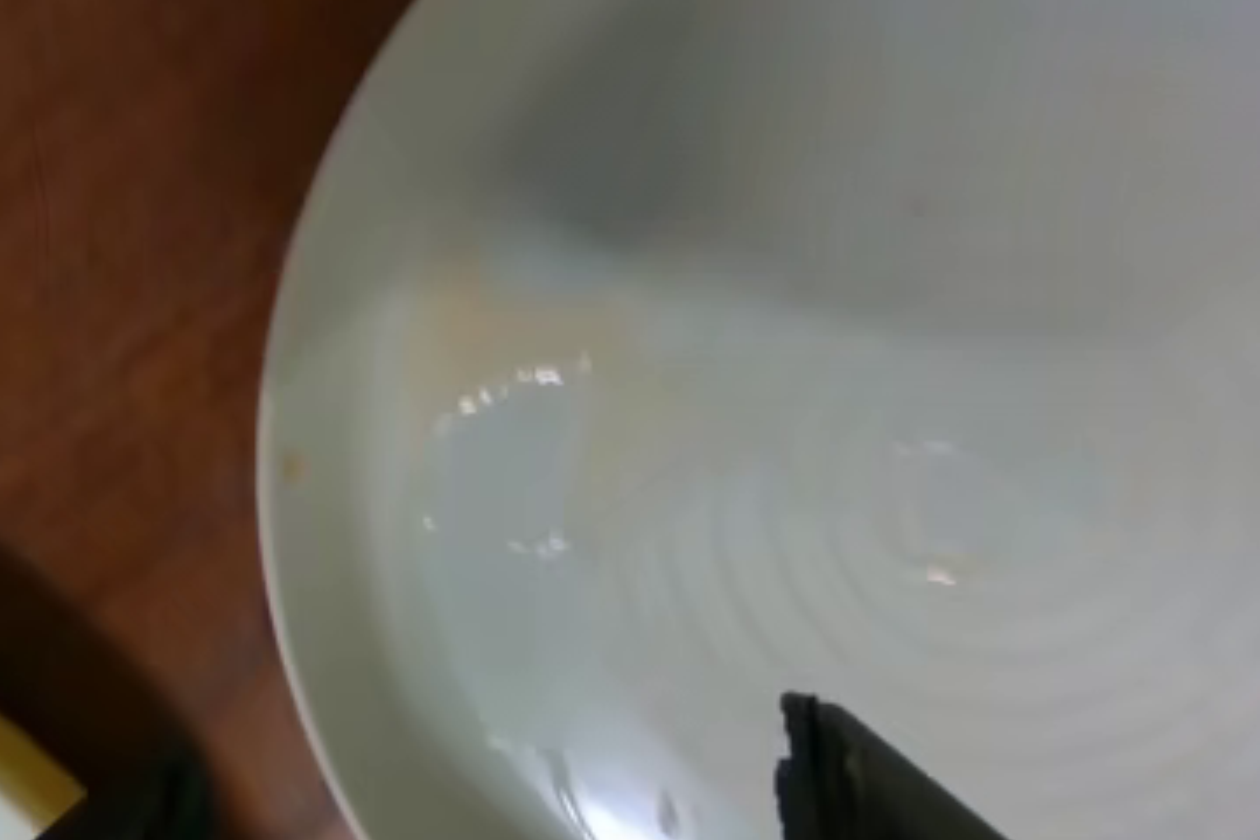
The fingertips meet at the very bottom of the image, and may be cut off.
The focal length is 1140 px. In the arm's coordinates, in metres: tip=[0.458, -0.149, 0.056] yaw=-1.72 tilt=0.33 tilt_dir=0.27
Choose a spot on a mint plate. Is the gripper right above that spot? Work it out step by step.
Mint plate: pixel (1041, 295)
Where the gripper would land: (534, 589)
Gap right in the picture: about 0.063 m
Gap up in the picture: about 0.041 m
Picture right, in the arm's axes = (cos(yaw), sin(yaw)) = (cos(-1.72), sin(-1.72)) = (-0.149, -0.989)
Picture up, in the arm's axes = (-sin(yaw), cos(yaw)) = (0.989, -0.149)
Move = gap right * picture right + gap up * picture up = 0.063 * (-0.149, -0.989) + 0.041 * (0.989, -0.149) = (0.031, -0.068) m
Goal = tip + move = (0.458, -0.149) + (0.031, -0.068) = (0.489, -0.217) m
Length of the move = sqrt(0.031^2 + (-0.068)^2) = 0.075 m
Lined up (within 0.02 m)? 0.075 >= 0.02, so no
